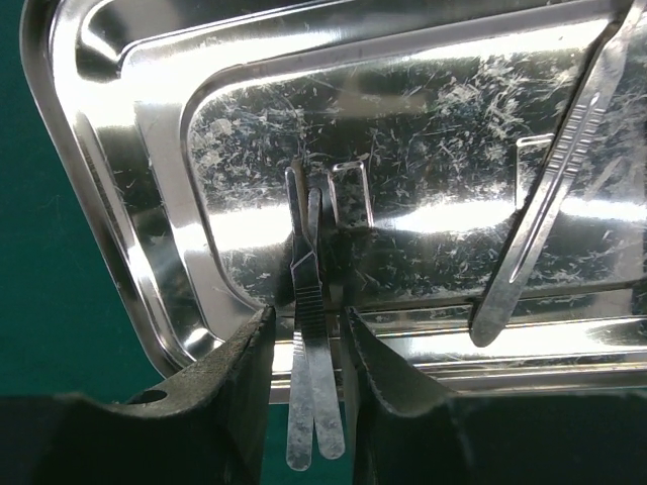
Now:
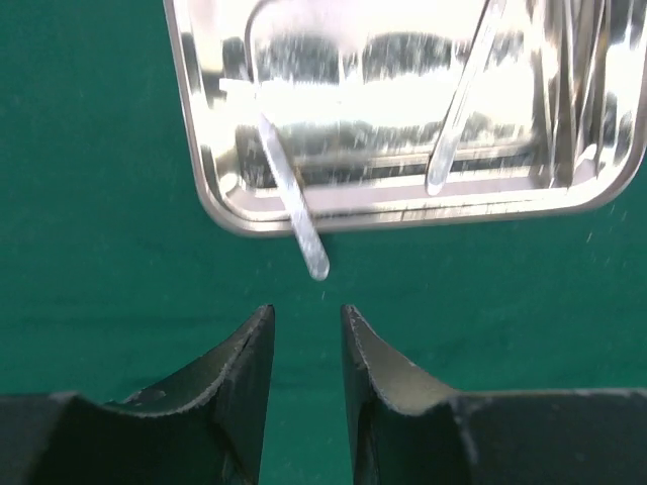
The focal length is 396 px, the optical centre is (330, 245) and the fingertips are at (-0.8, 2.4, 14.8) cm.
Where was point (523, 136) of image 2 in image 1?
[626, 277]
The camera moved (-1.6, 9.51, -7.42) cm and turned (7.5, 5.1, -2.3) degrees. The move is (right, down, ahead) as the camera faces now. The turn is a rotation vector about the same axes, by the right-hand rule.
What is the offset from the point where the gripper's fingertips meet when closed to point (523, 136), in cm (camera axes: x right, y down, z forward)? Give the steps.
In image 1: (626, 277)
Lens distortion: small
Without the rotation = (626, 277) rotated by (-7.5, -5.1, 2.3) degrees = (577, 337)
Shift in y = 337 − 136 = 201 px
Pixels from centre = 337 − 245 = 92 px
Depth = (focal length × move down − pixels from centre × move ahead) / shift = (396 × 9.51 − 92 × (-7.42)) / 201 = (3765.96 − (-682.64)) / 201 = 4448.6 / 201 = 22.1 cm
Right of the camera ≈ 10.9 cm
Down from the camera ≈ -6.2 cm
Offset = (right, down, depth) − fingertips = (10.9, -6.2, 22.1) − (-0.8, 2.4, 14.8) = (11.7, -8.6, 7.3) cm
Between the fingers? no
